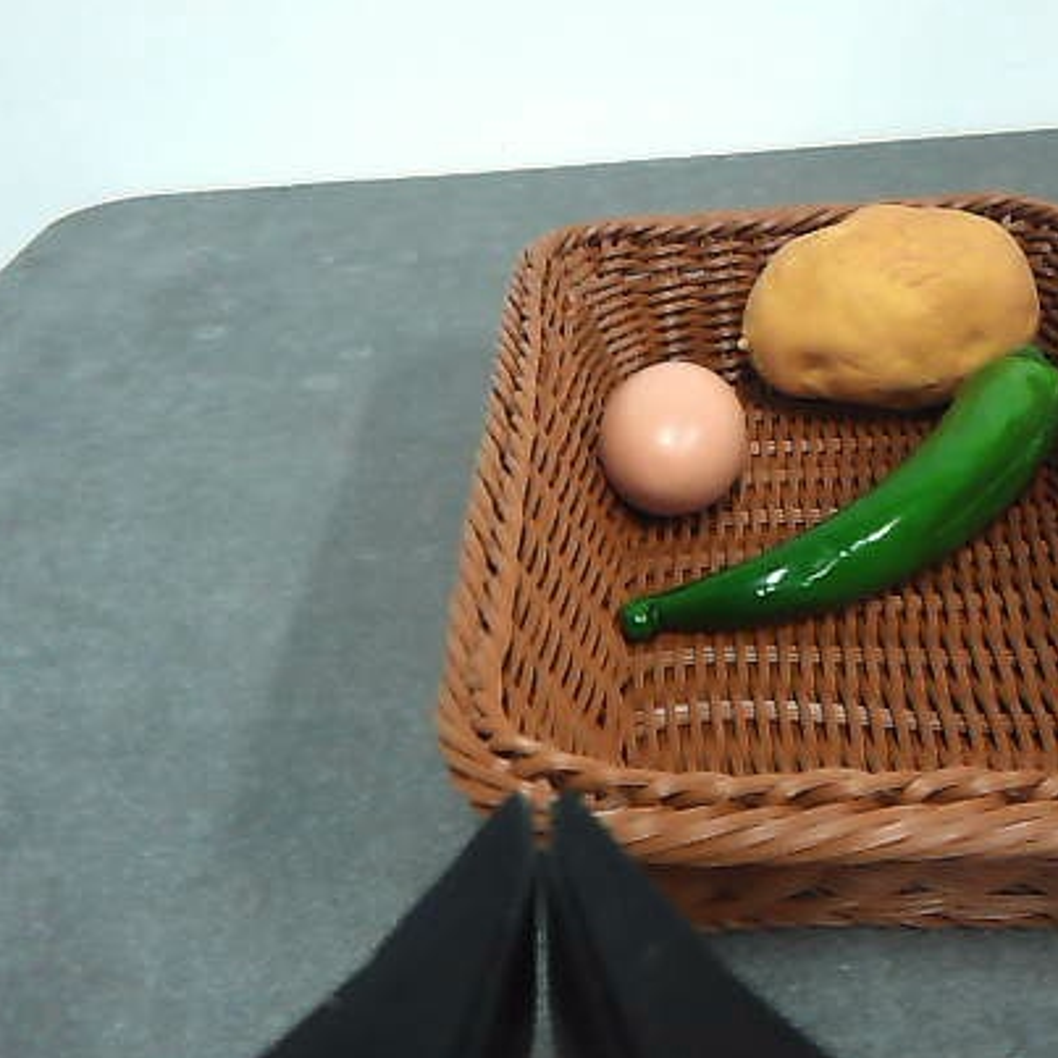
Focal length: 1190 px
Reading the photo left to right like a line of English text, do you come to the green pepper at 865,534 before or after the photo's centre? -> after
Shifting my gaze from the small pale pink fruit at 673,431 to the orange-yellow fruit at 893,297 in this shot, do my eyes move right or left? -> right
If I poke the right side of the small pale pink fruit at 673,431, as seen in the image, does it move closer to the orange-yellow fruit at 893,297? -> no
If this photo were flipped left to right, which half would the green pepper at 865,534 appear in, right or left? -> left
Because of the wicker basket at 920,820, which side of the frame is the safe lane, right or left? -> left
